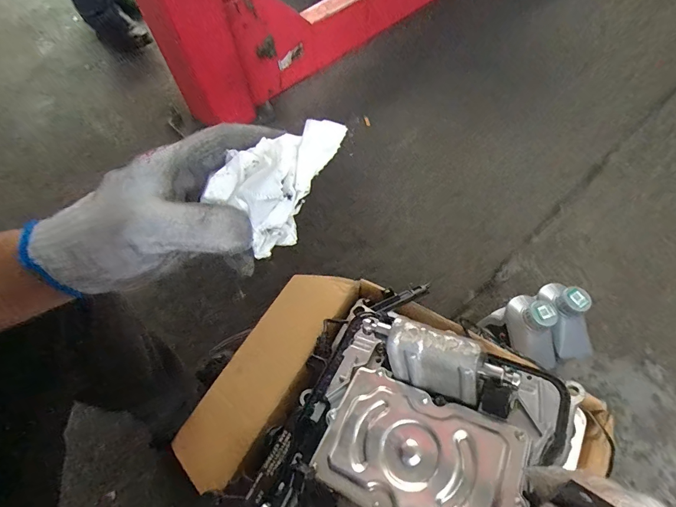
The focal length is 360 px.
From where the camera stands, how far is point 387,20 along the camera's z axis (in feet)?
4.374

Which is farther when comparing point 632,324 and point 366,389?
point 632,324

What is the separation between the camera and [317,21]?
1119mm

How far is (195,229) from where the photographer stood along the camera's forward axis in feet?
0.627

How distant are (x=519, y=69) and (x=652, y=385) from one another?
1.001m

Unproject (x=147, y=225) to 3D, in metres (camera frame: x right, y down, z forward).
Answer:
(-0.100, -0.015, 0.191)

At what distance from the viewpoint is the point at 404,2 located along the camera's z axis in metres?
1.329

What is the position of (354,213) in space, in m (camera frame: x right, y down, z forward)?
(0.040, -0.095, 0.864)

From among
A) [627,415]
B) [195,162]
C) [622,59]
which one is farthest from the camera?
[622,59]

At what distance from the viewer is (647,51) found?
122.1 centimetres

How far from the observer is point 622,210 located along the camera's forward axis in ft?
2.910

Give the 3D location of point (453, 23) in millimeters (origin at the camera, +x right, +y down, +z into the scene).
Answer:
(400, -800, 1260)

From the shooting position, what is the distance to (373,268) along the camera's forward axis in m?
0.855

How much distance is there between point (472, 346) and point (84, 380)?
442mm

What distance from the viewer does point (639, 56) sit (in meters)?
1.208

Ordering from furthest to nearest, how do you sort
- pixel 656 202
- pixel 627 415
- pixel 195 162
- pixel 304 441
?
1. pixel 656 202
2. pixel 627 415
3. pixel 304 441
4. pixel 195 162

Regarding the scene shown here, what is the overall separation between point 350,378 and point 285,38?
1083 mm

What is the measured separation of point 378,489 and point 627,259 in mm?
852

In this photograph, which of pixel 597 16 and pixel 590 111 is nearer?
pixel 590 111

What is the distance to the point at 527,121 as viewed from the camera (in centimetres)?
108.5

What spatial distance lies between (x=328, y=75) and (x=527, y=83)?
2.187 ft

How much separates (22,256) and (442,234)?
0.778m

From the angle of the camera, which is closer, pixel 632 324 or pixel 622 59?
pixel 632 324
